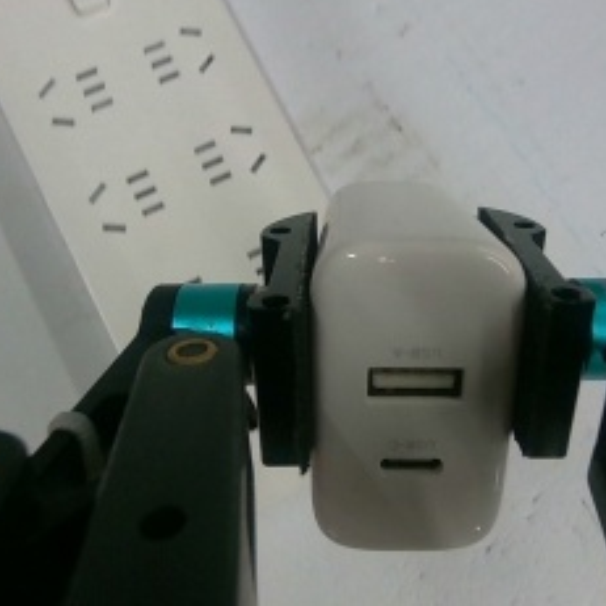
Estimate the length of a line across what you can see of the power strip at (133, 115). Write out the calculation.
Physical size ≈ 8.5 cm
Edges: (31, 165), (253, 58)
Size in the image = √((253 - 31)² + (165 - 58)²) = 246 px
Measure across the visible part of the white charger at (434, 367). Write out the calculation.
Physical size ≈ 3.2 cm
Edges: (316, 367), (515, 367)
Size in the image = 515 - 316 = 199 px
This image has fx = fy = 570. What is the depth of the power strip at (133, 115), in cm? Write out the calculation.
Distance = focal length × physical size / size in the image = 570 × 8.5 / 246 = 19.7 cm
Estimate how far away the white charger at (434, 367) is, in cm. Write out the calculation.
Distance = focal length × physical size / size in the image = 570 × 3.2 / 199 = 9.2 cm
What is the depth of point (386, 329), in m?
0.089
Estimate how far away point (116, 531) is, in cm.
5.0
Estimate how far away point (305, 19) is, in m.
0.245
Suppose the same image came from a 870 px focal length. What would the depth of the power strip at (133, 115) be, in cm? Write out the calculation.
Distance = focal length × physical size / size in the image = 870 × 8.5 / 246 = 30.1 cm
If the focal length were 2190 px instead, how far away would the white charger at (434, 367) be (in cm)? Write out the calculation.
Distance = focal length × physical size / size in the image = 2190 × 3.2 / 199 = 35.2 cm
